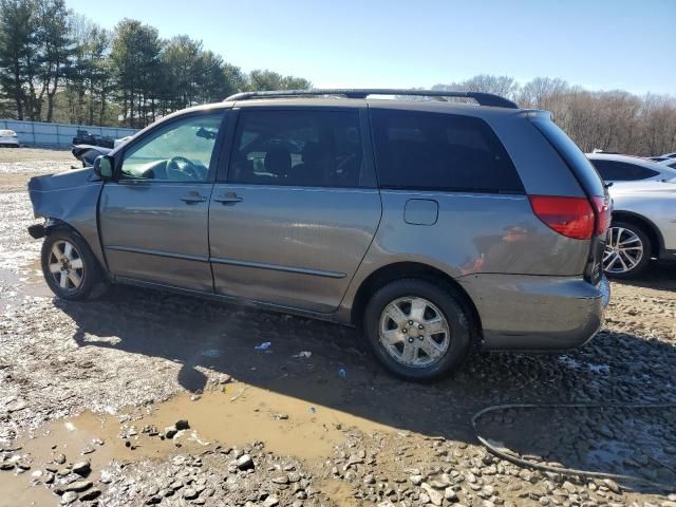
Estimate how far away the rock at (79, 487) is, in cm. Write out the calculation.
Edge pixels: (65, 486), (91, 486)
True size ≈ 12.9 cm
Apparent size = 91 − 65 = 26 px
Focal length ≈ 520 px
Distance from the camera = focal length × true size / apparent size = 520 × 12.9 / 26 = 258.0 cm
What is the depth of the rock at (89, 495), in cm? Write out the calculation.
Edge pixels: (79, 498), (101, 493)
True size ≈ 10.6 cm
Apparent size = √((101 − 79)² + (498 − 493)²) = 23 px
Distance from the camera = focal length × true size / apparent size = 520 × 10.6 / 23 = 239.7 cm
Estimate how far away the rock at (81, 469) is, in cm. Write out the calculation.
Edge pixels: (71, 468), (91, 468)
True size ≈ 9.9 cm
Apparent size = 91 − 71 = 20 px
Distance from the camera = focal length × true size / apparent size = 520 × 9.9 / 20 = 257.4 cm
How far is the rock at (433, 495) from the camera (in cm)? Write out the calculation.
Edge pixels: (423, 482), (441, 505)
True size ≈ 14.0 cm
Apparent size = √((441 − 423)² + (505 − 482)²) = 29 px
Distance from the camera = focal length × true size / apparent size = 520 × 14.0 / 29 = 251.0 cm
